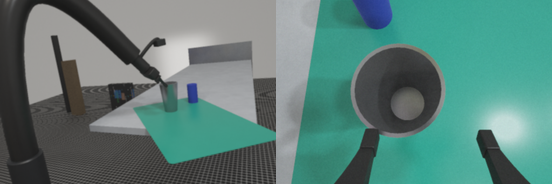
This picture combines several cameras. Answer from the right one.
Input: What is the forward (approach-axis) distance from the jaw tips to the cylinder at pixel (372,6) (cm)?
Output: The cylinder at pixel (372,6): 13.7cm.
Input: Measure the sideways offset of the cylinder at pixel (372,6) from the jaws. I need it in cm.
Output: Something like 5.7cm to the left.
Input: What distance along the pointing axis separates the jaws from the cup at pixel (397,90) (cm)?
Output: 11.6cm forward.
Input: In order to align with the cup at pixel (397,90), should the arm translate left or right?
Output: Left, no doubt.
